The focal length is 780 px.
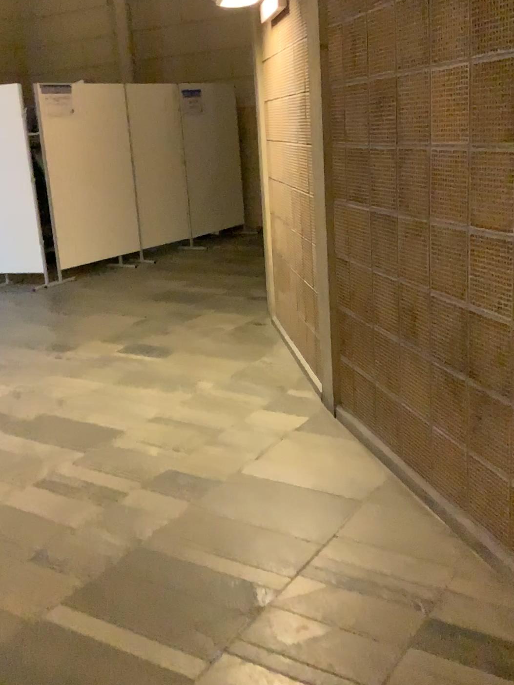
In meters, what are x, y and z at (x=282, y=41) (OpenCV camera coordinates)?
(0.13, -1.53, 3.91)

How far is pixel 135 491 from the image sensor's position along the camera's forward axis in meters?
3.25

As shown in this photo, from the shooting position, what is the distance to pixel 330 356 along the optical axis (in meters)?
3.91

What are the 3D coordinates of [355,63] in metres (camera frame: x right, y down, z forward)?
(0.39, -1.11, 3.07)

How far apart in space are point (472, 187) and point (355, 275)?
108cm

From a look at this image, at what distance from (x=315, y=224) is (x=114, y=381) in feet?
5.20

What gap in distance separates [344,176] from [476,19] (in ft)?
3.89

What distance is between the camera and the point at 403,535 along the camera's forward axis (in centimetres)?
278

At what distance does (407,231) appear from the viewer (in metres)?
2.86

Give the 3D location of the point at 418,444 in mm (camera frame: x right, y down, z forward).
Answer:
(624, 393, 3051)

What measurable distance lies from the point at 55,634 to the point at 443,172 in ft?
6.19

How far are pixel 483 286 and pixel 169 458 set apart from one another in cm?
173

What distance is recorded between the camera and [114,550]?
281cm

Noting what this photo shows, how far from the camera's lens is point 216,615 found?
7.91 ft

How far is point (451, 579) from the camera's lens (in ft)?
8.24

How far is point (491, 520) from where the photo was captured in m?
2.58

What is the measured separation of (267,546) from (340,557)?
27 cm

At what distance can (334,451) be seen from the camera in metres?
3.52
